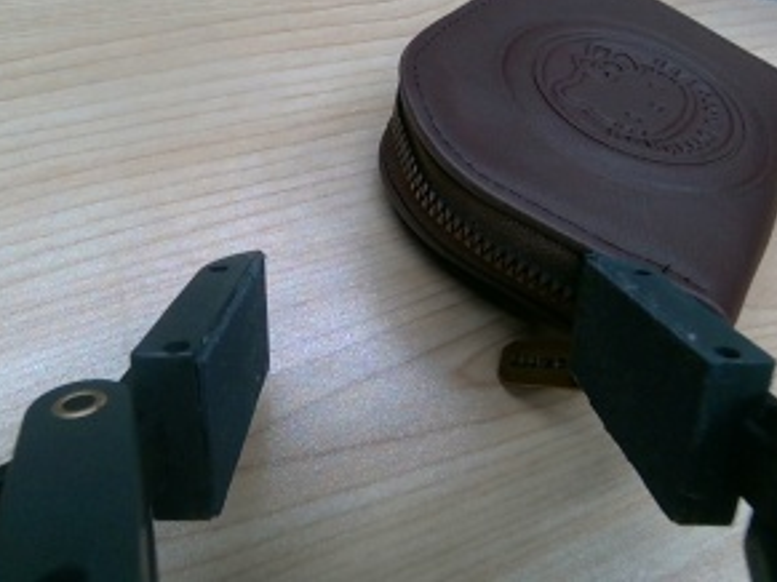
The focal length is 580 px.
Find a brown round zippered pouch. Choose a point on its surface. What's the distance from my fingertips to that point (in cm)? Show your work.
Where the fingertips would meet: at (415, 300), depth ≈ 11.4 cm
Brown round zippered pouch: at (599, 134), depth ≈ 12.4 cm
Forward = object depth − fingertip depth = 12.4 − 11.4 = 1.0 cm
Right of the fingertips ≈ 4.1 cm
Down from the fingertips ≈ -3.5 cm
Straight-line distance = √(forward² + right² + down²) = √(1.0² + 4.1² + (-3.5)²) = 5.5 cm
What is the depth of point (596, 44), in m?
0.143
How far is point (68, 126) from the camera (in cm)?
14.5
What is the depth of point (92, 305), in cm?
12.0
